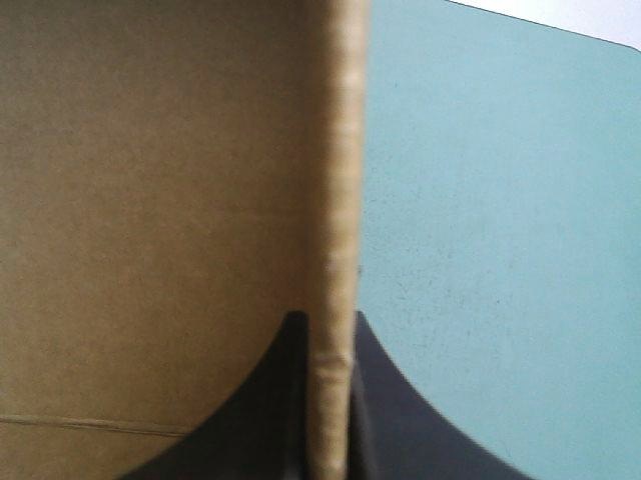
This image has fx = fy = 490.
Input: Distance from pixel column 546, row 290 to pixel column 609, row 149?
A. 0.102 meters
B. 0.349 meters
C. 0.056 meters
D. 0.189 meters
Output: D. 0.189 meters
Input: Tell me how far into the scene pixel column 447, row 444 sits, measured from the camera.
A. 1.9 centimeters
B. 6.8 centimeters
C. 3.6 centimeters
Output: B. 6.8 centimeters
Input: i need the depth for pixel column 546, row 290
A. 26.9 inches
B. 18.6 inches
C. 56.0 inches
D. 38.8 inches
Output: B. 18.6 inches
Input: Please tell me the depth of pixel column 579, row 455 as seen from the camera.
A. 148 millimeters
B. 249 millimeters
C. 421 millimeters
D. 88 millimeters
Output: C. 421 millimeters
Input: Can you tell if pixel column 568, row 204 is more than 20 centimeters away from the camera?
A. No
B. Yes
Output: B. Yes
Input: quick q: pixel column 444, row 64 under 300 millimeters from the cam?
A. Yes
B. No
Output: B. No
